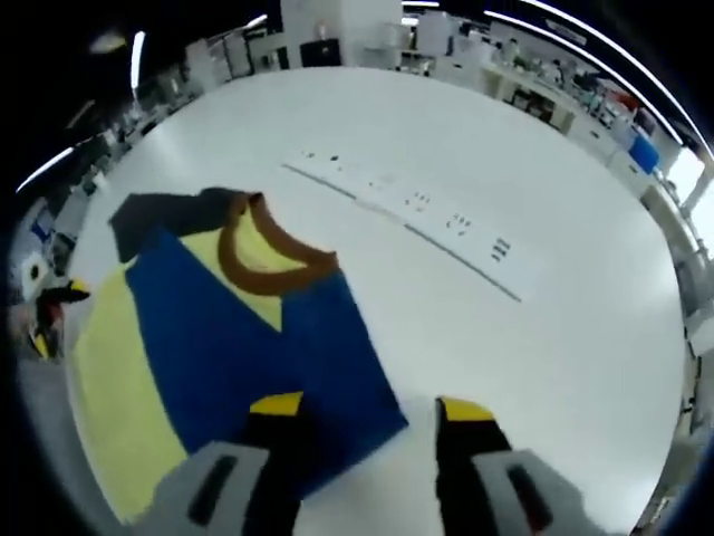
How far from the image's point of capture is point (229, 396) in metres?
0.126

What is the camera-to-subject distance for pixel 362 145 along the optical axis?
0.268 m

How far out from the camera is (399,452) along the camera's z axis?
0.120m

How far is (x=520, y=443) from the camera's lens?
114 millimetres

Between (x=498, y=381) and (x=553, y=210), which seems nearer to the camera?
(x=498, y=381)

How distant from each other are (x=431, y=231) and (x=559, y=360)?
16.0cm

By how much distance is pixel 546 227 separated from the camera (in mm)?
204

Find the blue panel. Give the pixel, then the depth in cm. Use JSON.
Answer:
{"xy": [258, 346], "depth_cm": 14.4}

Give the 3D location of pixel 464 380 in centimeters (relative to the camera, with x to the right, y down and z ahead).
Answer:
(6.5, 6.2, 14.0)

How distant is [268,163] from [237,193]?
7.1cm

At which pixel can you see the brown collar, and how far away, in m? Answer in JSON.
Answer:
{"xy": [273, 255], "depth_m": 0.185}

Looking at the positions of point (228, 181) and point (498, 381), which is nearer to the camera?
point (498, 381)

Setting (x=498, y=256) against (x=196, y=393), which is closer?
(x=196, y=393)

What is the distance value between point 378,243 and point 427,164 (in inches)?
5.44

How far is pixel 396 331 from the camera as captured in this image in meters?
0.158

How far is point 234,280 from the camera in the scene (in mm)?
172

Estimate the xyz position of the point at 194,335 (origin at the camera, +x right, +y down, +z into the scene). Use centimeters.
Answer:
(-13.4, 3.6, 14.2)

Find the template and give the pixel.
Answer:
(156, 212)

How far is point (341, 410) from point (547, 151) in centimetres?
53.7

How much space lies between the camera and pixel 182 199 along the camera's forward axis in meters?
0.237
